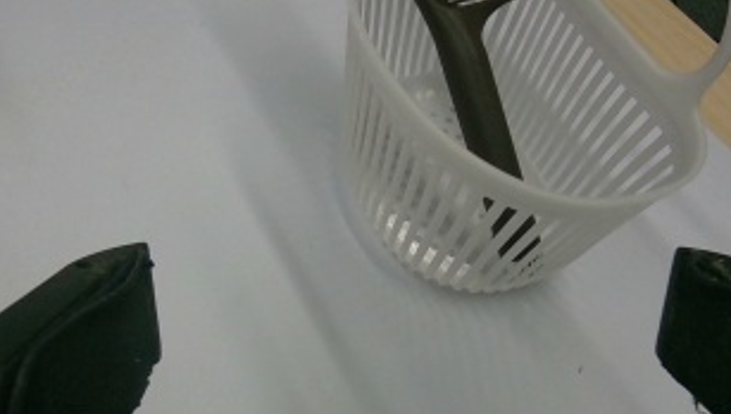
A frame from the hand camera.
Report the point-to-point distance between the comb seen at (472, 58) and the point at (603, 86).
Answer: 5.4 cm.
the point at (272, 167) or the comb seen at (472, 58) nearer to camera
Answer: The comb seen at (472, 58).
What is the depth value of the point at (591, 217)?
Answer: 15.6 cm.
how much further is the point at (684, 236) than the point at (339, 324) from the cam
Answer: 4.1 cm.
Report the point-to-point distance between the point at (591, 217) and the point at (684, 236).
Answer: 13.7 cm.
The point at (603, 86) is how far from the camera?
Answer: 20.4 cm.
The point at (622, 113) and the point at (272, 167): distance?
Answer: 15.5 cm.
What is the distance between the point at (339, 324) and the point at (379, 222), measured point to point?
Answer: 4.6 cm.
